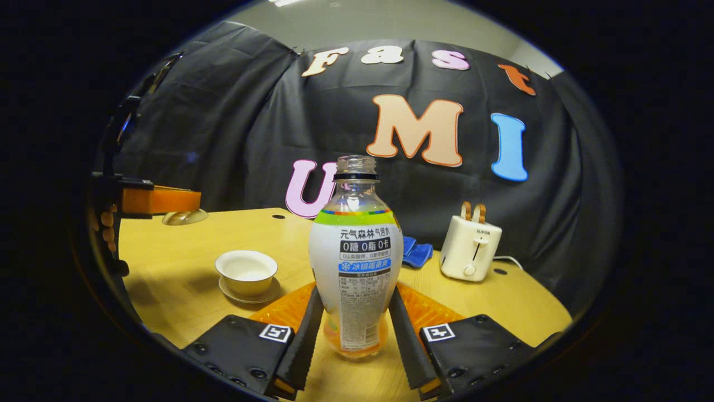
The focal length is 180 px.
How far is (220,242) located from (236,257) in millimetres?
231

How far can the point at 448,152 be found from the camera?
63.8cm

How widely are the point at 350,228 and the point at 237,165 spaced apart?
104.6 centimetres

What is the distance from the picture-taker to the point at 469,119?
1.905 feet

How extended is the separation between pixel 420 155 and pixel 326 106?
0.61 metres

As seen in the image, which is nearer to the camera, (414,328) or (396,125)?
(414,328)

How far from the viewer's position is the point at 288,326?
7.0 cm

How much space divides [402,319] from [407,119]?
0.79 metres

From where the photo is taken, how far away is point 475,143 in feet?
1.95

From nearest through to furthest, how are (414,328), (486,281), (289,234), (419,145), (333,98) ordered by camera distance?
(414,328), (486,281), (289,234), (419,145), (333,98)

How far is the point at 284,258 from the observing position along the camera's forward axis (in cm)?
39.4

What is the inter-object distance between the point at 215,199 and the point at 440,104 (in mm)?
1229

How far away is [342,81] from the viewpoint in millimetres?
788

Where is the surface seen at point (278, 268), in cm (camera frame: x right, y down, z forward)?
(-17.4, 15.7, 33.8)

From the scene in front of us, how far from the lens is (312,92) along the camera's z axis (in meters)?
0.88

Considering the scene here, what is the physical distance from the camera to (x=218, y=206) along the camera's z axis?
0.75 meters

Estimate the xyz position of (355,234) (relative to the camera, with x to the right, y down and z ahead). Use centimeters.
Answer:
(-0.2, 1.7, 8.8)

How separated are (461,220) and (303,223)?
61.8 centimetres

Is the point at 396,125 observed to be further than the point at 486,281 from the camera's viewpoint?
Yes

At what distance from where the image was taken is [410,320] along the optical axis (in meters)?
0.08

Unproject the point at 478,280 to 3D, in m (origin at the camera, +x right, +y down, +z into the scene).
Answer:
(0.319, 0.227, 0.353)

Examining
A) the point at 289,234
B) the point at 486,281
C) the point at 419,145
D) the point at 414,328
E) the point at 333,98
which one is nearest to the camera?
the point at 414,328
